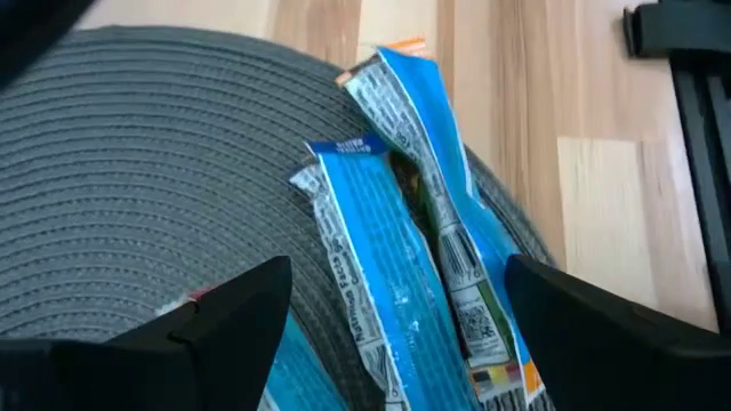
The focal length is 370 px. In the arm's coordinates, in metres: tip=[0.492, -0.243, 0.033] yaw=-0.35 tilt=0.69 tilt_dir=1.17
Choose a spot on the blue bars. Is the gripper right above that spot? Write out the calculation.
Blue bars: at (387, 274)
Going straight down, the gripper lands at: (401, 275)
Offset right in the picture ≈ -0.004 m
Offset up in the picture ≈ 0.001 m
Picture right, in the arm's axes = (cos(yaw), sin(yaw)) = (cos(-0.35), sin(-0.35)) = (0.939, -0.343)
Picture up, in the arm's axes = (-sin(yaw), cos(yaw)) = (0.343, 0.939)
Move = offset right × picture right + offset up × picture up = -0.004 × (0.939, -0.343) + 0.001 × (0.343, 0.939) = (-0.003, 0.002) m
Goal = tip + move = (0.492, -0.243) + (-0.003, 0.002) = (0.489, -0.241) m
Distance to move = √((-0.003)² + 0.002²) = 0.004 m
Lined up (within 0.02 m)? 0.004 < 0.02, so yes
